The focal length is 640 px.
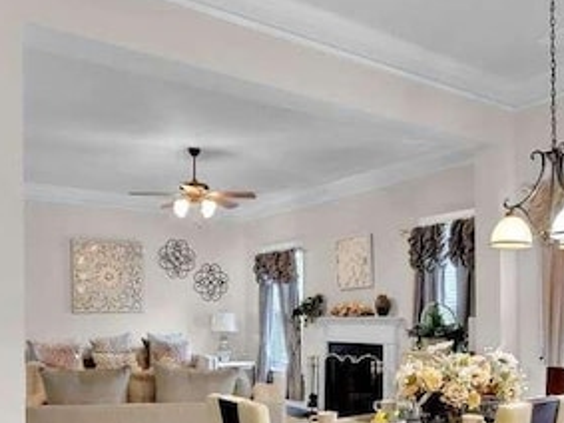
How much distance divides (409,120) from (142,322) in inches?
228

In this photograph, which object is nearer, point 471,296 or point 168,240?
point 471,296

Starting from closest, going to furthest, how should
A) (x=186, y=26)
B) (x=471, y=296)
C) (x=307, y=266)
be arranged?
(x=186, y=26) → (x=471, y=296) → (x=307, y=266)

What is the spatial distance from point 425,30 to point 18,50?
232cm

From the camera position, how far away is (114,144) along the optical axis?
639 cm

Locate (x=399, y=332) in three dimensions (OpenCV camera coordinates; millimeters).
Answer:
(1266, 1295, 6698)

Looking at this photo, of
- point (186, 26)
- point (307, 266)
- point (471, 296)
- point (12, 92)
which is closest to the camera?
point (12, 92)

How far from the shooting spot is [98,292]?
873cm

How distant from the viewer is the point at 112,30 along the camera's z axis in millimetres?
3276

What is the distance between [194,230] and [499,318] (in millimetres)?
5697

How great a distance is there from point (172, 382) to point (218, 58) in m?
2.12

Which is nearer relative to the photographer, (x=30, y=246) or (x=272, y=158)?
(x=272, y=158)

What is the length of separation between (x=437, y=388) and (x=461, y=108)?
99.5 inches

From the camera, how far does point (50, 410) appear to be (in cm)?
399

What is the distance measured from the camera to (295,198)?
28.2 ft

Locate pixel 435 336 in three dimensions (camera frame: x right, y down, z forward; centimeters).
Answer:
(145, 117, 584)

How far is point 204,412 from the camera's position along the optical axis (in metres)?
4.15

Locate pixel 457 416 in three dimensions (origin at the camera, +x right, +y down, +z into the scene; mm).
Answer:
(809, 939, 2811)

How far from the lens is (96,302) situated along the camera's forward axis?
8.71m

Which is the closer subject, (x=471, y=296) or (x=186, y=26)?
(x=186, y=26)

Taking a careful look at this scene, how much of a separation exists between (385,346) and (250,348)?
3.10 m

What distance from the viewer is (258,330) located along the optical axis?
30.4 ft

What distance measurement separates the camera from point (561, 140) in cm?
463
